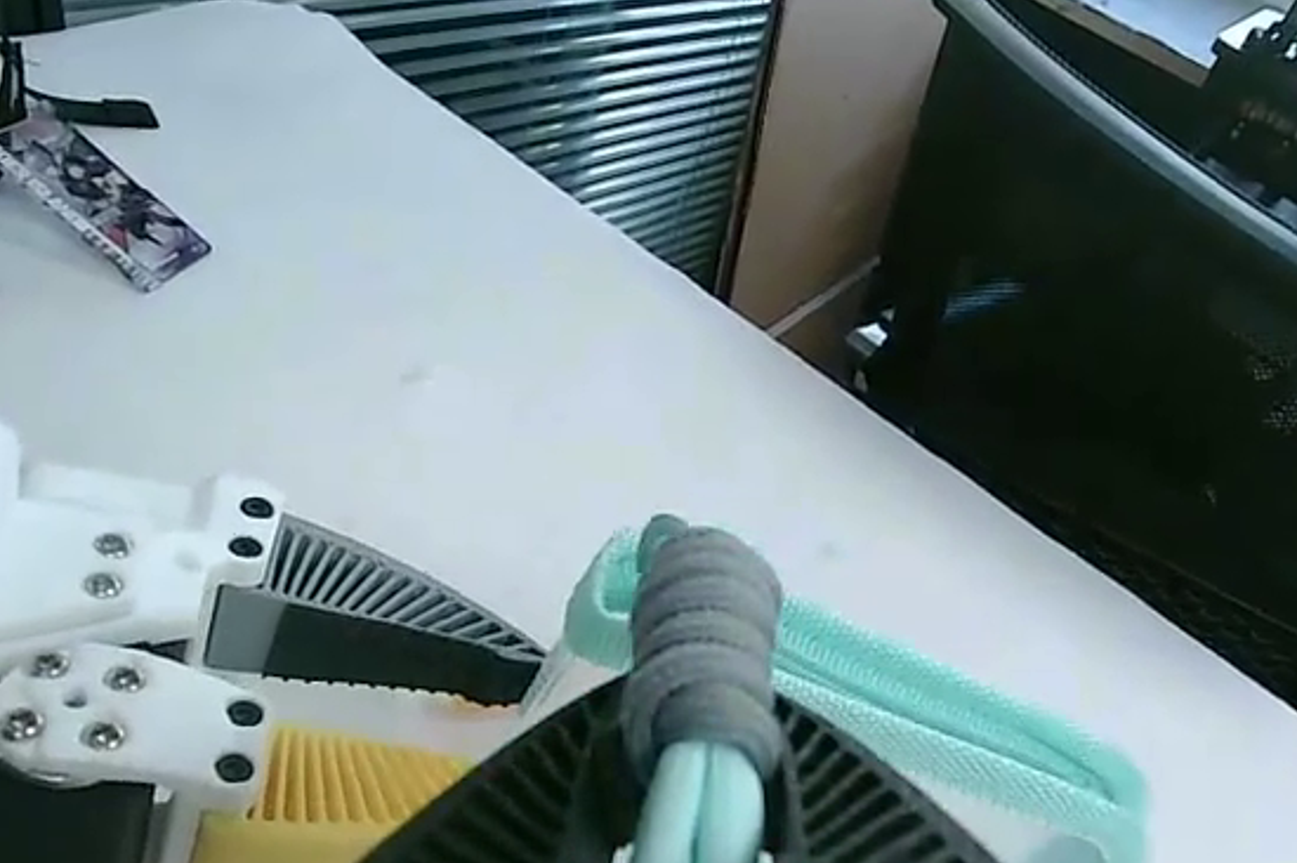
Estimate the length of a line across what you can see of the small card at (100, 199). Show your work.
Physical span ≈ 10.1 cm
Endpoints: (17, 126), (180, 269)
Span in the image = √((180 − 17)² + (269 − 126)²) = 217 px
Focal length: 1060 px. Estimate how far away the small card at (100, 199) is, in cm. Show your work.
Distance from the camera = focal length × physical span ÷ span in the image = 1060 × 10.1 ÷ 217 = 49.3 cm
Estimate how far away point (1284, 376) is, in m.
0.561
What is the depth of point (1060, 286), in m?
0.647
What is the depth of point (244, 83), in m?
0.640
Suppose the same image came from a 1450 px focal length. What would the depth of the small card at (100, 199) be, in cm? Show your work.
Distance from the camera = focal length × physical span ÷ span in the image = 1450 × 10.1 ÷ 217 = 67.5 cm
